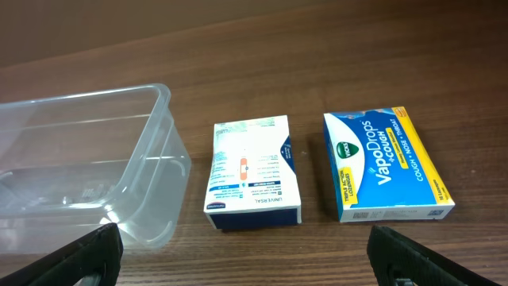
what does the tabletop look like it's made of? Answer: dark brown wood
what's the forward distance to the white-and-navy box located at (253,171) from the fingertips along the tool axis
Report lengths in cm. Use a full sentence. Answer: Counting only the direction the gripper points, the white-and-navy box located at (253,171) is ahead of the jaw tips by 12.4 centimetres.
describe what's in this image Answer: A clear plastic bin lies on its side on a dark wood surface next to a white-and-navy box and a blue-and-yellow VapoDrops box, with black gripper fingers poking in at the bottom corners.
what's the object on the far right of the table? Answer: a box of Vicks VapoDrops
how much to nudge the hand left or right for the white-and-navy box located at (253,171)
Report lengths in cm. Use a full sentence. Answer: For the fingers to line up with the white-and-navy box located at (253,171), the hand should shift 0.1 centimetres to the right.
